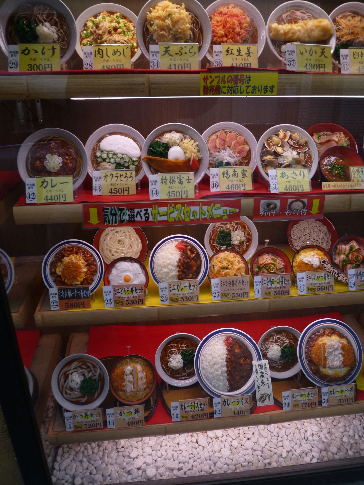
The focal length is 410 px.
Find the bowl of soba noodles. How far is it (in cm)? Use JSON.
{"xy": [80, 382], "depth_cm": 137.2}
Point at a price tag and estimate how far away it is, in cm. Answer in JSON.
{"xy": [34, 57], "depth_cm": 113.5}
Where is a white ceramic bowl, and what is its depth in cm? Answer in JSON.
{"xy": [43, 135], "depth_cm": 126.3}
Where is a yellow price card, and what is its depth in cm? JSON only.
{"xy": [309, 57], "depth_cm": 123.0}
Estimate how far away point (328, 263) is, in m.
1.42
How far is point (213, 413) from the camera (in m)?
1.39
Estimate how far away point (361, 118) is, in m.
1.45
